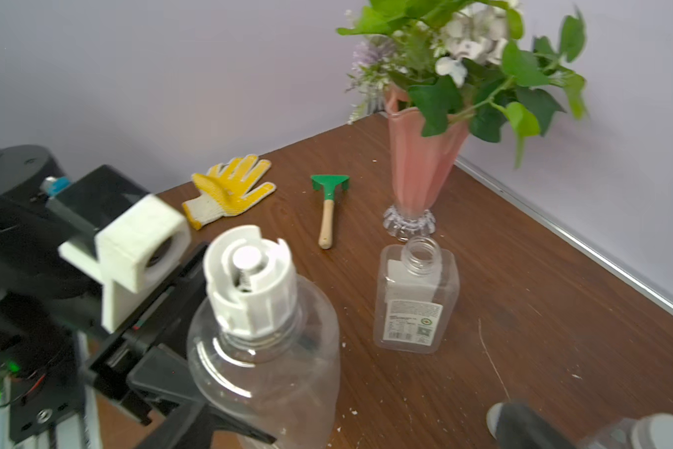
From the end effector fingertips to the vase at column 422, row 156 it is 40.5cm.
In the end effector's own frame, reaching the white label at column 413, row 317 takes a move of 8.4cm to the right, 16.9cm down and 24.2cm forward.
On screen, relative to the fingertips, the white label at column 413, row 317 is higher.
